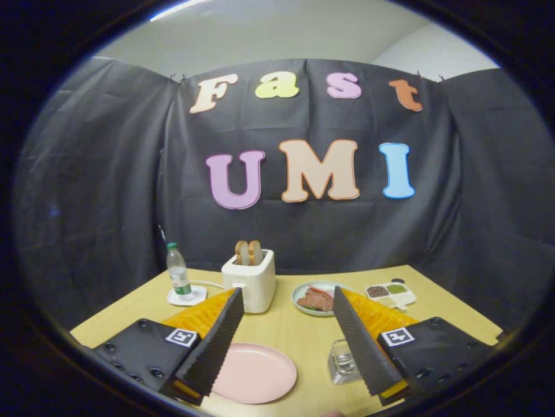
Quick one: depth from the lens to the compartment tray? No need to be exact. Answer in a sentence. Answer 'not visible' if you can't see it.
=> The range from the camera to the compartment tray is 47 centimeters.
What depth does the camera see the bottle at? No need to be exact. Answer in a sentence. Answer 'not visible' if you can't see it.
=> The distance between the camera and the bottle comes out to 50 centimeters.
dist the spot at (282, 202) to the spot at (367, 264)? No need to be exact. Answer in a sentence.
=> The real-world distance between the spot at (282, 202) and the spot at (367, 264) is approximately 52 centimeters.
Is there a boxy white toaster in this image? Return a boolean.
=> true
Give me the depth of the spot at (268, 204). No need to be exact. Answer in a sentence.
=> Measured from the camera, the spot at (268, 204) is 83 centimeters away.
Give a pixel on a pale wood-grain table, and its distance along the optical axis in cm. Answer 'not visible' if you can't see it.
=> (290, 329), 39 centimeters
